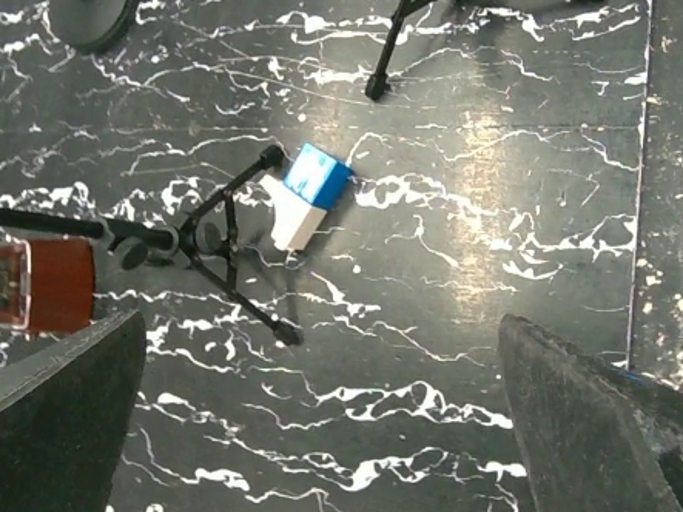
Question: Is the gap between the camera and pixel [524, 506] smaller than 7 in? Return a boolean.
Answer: False

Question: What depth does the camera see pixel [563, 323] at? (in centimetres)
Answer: Approx. 41.8 cm.

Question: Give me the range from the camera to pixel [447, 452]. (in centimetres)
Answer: Approx. 44.1 cm.

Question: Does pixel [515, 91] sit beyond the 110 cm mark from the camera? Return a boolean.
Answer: False

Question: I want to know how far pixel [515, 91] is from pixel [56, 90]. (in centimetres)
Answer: Approx. 46.1 cm.

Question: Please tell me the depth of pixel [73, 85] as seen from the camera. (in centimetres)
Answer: Approx. 60.9 cm.

